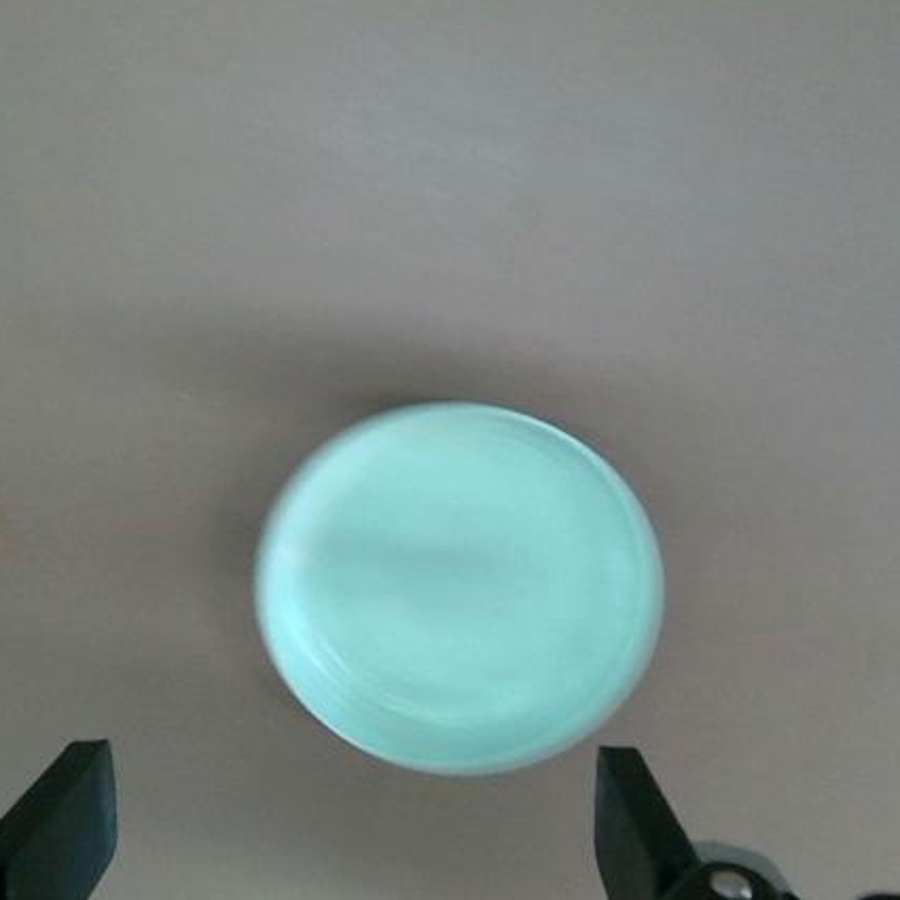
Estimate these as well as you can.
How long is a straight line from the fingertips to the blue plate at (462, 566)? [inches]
10.3 inches
